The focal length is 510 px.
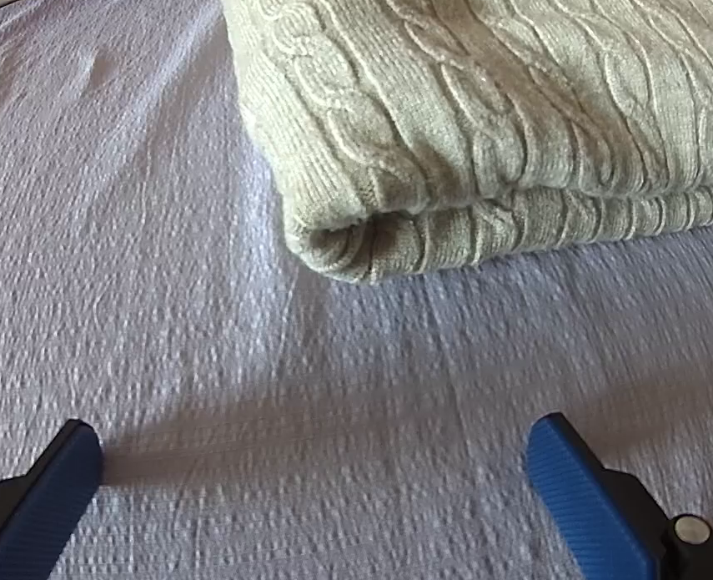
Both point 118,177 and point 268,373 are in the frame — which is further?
point 118,177

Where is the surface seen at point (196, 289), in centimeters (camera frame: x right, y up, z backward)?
(-4.2, 0.0, -13.0)

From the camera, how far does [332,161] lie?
4.37 inches

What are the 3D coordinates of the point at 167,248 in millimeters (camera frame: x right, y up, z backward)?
(-53, 12, -137)

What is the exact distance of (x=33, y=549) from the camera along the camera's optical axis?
0.225 feet

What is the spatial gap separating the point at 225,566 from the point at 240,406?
0.123 ft

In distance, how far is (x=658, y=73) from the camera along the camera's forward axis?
12.1cm

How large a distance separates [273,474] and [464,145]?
0.278 ft

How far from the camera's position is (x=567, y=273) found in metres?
0.142

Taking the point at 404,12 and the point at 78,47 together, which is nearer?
the point at 404,12

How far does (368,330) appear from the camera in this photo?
0.420ft

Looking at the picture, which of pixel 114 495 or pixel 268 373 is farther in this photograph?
pixel 268 373

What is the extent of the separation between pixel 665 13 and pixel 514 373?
0.130 meters

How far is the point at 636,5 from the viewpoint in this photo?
13.0 cm

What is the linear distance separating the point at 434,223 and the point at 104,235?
0.094 metres

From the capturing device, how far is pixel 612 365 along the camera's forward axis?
0.416 ft

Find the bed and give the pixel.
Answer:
(3, 257)

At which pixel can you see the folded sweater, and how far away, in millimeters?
(495, 74), 115 millimeters

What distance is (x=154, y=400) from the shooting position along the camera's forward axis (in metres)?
0.113
